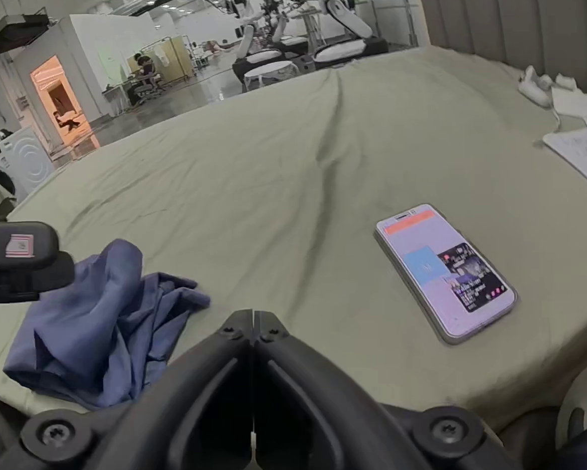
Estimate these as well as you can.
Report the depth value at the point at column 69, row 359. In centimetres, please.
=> 17.5 centimetres
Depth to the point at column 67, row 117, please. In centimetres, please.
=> 567.5 centimetres
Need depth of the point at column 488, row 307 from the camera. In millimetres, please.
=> 190 millimetres
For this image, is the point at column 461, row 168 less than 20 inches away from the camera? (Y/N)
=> Y
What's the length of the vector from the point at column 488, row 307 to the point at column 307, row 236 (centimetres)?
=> 19.7 centimetres
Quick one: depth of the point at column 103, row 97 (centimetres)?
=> 556.5 centimetres
